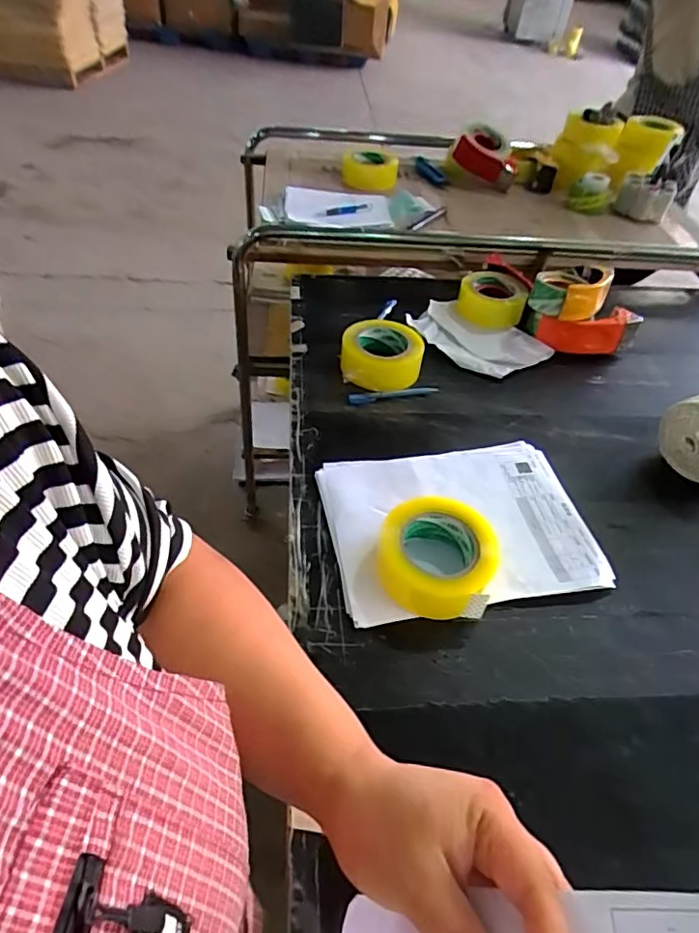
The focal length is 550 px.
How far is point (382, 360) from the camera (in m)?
0.817
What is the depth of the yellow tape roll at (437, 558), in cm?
59.0
